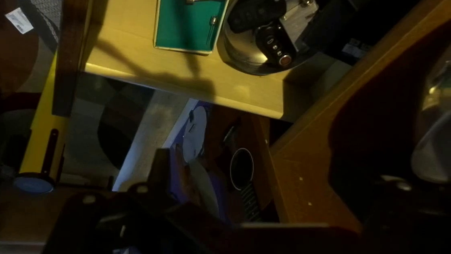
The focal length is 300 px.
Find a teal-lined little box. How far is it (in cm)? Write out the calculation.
Location: (191, 4)
Edges: (156, 13), (222, 21)
Size in the image = sqrt((222 - 156)^2 + (21 - 13)^2) = 66 px
Actual size: about 7.2 cm
Depth = focal length * actual size / size in the image = 300 * 7.2 / 66 = 32.7 cm
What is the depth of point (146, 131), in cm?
212.9
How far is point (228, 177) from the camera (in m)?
0.84
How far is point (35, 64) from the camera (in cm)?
158.5
